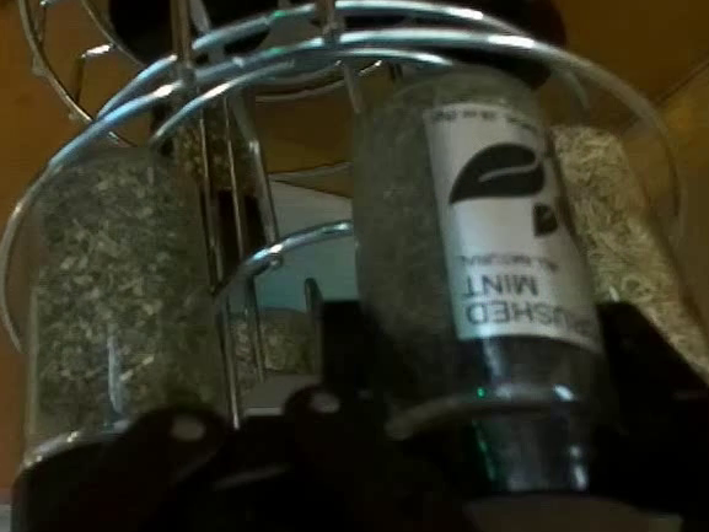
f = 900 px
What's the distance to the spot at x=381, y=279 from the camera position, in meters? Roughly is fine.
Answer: 0.16 m
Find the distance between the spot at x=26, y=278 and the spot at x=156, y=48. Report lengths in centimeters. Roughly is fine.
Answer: 7 cm
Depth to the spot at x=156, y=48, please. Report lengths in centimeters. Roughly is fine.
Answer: 23 cm
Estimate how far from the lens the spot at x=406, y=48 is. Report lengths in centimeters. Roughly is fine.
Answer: 19 cm
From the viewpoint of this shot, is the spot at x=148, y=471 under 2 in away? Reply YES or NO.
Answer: NO
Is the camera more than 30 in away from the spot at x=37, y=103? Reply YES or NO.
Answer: NO
